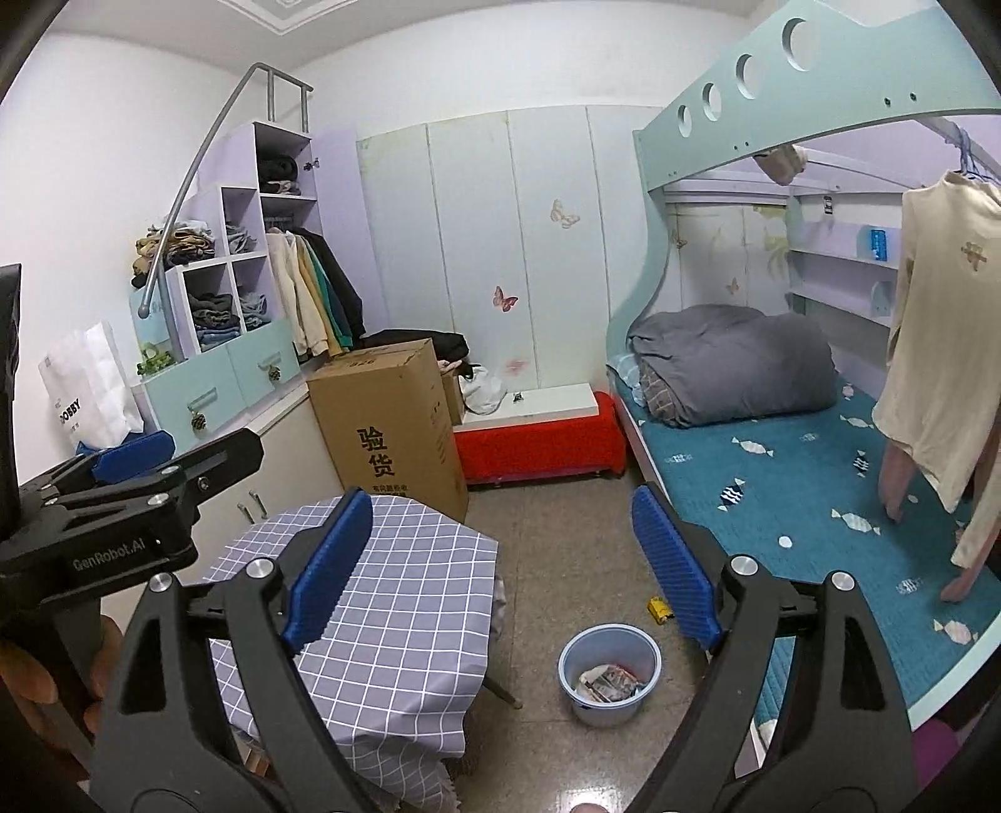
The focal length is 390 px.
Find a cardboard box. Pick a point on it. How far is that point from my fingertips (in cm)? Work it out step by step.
Where the fingertips would meet: at (507, 492), depth ≈ 12.9 cm
Cardboard box: at (453, 396), depth ≈ 176.1 cm
Forward = object depth − fingertip depth = 176.1 − 12.9 = 163.2 cm
Right of the fingertips ≈ -23.2 cm
Down from the fingertips ≈ 1.1 cm
Straight-line distance = √(forward² + right² + down²) = √(163.2² + (-23.2)² + 1.1²) = 164.8 cm
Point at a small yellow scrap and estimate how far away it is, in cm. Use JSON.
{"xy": [658, 608], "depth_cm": 103.4}
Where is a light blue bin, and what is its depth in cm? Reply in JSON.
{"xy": [620, 645], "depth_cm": 80.9}
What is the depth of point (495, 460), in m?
1.794
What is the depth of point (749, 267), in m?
1.696
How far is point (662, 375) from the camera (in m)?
1.365
